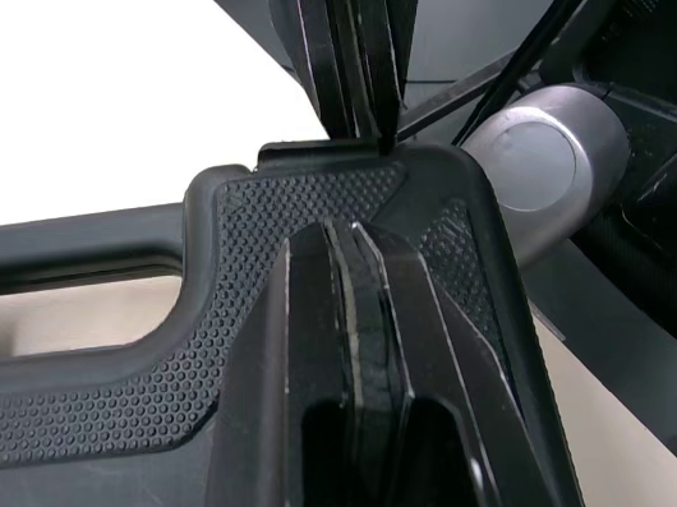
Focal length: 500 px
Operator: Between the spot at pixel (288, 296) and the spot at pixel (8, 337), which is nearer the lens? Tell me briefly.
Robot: The spot at pixel (288, 296) is the nearer one.
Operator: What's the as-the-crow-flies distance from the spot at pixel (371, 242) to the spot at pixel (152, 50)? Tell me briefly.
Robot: 0.204 m or so.
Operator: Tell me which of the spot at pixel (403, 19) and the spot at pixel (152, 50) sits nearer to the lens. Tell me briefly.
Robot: The spot at pixel (403, 19).
